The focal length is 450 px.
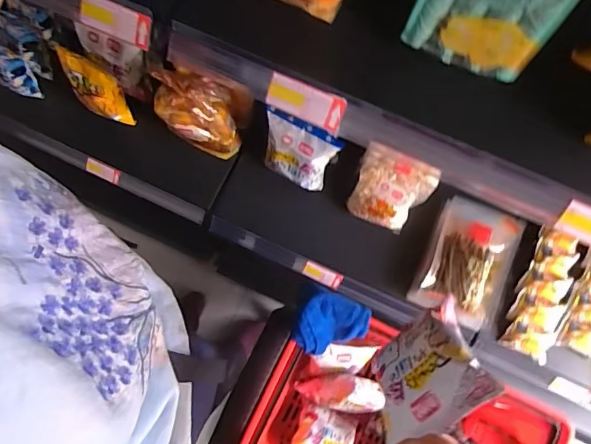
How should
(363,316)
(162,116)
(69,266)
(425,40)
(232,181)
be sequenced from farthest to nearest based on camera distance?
(232,181), (162,116), (363,316), (425,40), (69,266)

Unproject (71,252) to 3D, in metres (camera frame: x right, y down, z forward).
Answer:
(-0.182, 0.025, 0.363)

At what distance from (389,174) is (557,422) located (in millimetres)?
543

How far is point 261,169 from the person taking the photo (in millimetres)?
1097

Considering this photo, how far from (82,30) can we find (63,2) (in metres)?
0.470

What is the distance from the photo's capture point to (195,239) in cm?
140.8

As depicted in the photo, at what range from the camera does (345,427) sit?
0.871 metres

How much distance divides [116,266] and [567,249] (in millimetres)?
1028

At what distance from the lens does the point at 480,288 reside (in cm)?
96.8

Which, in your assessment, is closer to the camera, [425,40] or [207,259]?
[425,40]

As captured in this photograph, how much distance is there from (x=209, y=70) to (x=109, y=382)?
378 millimetres

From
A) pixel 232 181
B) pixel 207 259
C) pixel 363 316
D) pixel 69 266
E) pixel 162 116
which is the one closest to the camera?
pixel 69 266

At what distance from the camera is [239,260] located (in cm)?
140.3

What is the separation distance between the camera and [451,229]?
3.395ft

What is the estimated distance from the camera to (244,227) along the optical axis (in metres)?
1.068

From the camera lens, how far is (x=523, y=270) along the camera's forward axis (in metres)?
1.062

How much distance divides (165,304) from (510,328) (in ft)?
2.713

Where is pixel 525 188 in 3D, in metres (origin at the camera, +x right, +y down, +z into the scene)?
(0.260, -0.038, 0.504)

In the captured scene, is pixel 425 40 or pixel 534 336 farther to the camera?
pixel 534 336

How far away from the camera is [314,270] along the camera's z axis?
1063mm

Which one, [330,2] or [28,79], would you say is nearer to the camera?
[330,2]

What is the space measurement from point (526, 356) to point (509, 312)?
0.363ft

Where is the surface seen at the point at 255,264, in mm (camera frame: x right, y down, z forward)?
(-125, 134, 1401)
